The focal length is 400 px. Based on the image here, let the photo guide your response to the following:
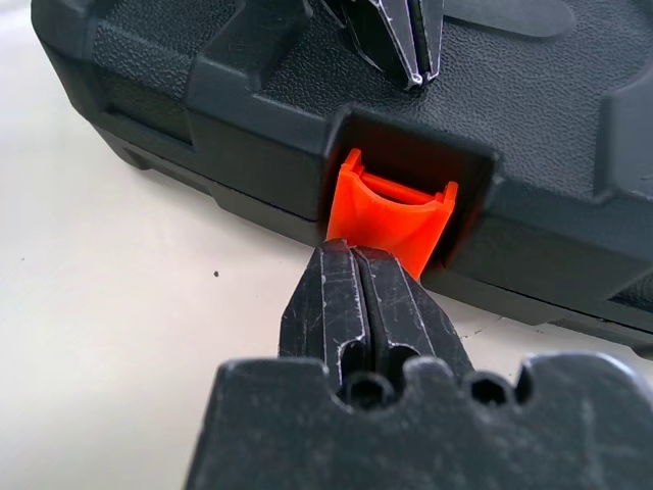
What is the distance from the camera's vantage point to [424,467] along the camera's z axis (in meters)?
0.040

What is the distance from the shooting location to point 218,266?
0.459ft

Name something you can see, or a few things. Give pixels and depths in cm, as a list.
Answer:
- orange latch (393,219): 9.1 cm
- black tool case (531,92): 9.9 cm

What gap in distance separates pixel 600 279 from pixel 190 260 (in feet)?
0.396

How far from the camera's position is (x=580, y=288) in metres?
0.100

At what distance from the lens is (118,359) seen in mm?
125

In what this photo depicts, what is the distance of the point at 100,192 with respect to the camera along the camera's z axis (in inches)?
5.98

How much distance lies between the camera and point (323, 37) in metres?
0.104

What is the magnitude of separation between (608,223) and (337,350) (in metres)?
0.067

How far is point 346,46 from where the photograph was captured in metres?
0.103

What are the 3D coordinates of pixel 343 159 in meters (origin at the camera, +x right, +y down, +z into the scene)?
(0.005, -0.021, 0.101)

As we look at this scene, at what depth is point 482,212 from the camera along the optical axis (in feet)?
0.296

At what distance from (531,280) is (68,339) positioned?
138mm

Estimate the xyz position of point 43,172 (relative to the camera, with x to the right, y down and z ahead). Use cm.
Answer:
(-10.8, -2.7, 15.4)

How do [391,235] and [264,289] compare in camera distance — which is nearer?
[391,235]

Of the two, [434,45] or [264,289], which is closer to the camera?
[434,45]

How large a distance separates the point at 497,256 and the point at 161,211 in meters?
0.115
